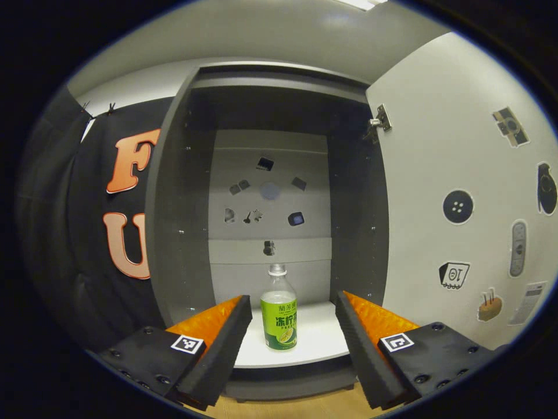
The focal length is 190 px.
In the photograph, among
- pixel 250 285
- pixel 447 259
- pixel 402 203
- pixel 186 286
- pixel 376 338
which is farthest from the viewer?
pixel 250 285

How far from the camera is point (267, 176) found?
509mm

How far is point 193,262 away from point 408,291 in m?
0.383

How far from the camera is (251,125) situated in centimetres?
48.6

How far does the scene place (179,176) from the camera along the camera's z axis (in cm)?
27.5

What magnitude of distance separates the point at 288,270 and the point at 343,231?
190 millimetres

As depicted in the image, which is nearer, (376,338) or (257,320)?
(376,338)

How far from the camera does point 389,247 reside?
262mm

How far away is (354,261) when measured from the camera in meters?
0.375

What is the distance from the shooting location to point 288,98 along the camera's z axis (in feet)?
1.047

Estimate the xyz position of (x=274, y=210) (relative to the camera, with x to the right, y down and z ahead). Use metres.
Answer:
(-0.013, 0.004, 0.499)

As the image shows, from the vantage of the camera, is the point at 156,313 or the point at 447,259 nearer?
the point at 447,259

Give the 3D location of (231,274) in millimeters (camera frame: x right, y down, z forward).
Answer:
(-129, 195, 459)

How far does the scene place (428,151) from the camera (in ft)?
0.570

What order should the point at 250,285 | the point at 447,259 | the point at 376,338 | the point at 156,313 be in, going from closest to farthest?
the point at 376,338, the point at 447,259, the point at 250,285, the point at 156,313

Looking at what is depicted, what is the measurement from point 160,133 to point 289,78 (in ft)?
0.861

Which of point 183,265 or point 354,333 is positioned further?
point 183,265

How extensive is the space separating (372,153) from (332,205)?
226 mm

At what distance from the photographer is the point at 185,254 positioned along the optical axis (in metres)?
0.296

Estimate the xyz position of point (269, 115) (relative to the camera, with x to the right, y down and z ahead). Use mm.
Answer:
(-27, -267, 411)

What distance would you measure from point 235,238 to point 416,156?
17.59 inches

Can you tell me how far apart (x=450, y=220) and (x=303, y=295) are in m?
0.447

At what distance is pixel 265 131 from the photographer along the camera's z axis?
0.521 metres
